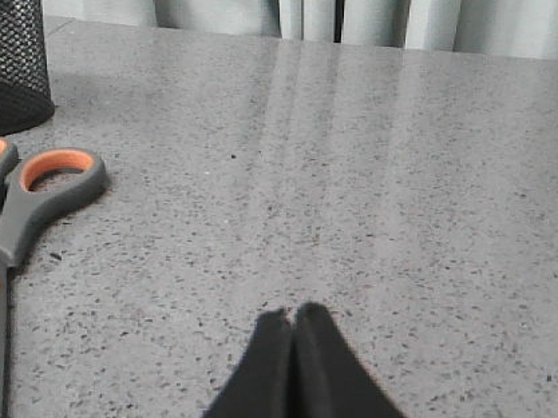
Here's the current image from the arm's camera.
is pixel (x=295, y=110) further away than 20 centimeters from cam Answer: yes
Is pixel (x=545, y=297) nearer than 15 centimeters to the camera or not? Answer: no
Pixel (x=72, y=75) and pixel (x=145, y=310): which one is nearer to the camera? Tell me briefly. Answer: Pixel (x=145, y=310), I think.
